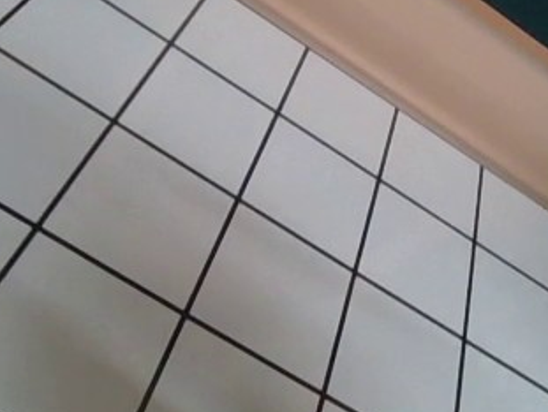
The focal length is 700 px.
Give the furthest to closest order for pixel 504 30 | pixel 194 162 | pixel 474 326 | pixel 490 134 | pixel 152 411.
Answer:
pixel 490 134 > pixel 504 30 > pixel 474 326 > pixel 194 162 > pixel 152 411

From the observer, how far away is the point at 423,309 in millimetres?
519

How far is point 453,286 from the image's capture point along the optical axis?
54.7 cm

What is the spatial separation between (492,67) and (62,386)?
0.462 m

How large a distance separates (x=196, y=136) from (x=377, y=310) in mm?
178

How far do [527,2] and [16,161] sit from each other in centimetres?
42.8

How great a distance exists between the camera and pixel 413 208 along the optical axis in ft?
1.878

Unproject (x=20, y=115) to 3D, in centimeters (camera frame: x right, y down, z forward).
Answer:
(-15.8, -5.7, 43.3)

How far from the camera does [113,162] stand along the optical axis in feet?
1.476

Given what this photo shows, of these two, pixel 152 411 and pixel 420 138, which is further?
pixel 420 138

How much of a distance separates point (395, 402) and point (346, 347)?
1.85 inches

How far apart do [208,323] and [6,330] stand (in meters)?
0.116

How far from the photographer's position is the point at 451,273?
0.554 m

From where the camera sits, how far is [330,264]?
0.497 metres

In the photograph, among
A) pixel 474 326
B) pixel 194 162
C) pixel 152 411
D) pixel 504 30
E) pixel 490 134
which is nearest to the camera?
pixel 152 411

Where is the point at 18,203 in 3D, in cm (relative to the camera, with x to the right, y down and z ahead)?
(-14.7, -0.2, 40.2)

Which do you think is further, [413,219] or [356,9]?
[356,9]

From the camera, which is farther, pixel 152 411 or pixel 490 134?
pixel 490 134

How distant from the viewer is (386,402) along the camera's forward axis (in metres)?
0.458

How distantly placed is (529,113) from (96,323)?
454mm

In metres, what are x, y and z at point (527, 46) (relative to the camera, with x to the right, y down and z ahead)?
(0.224, -0.141, 0.603)

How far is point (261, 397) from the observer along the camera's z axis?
1.362ft

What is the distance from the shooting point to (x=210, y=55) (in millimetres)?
549
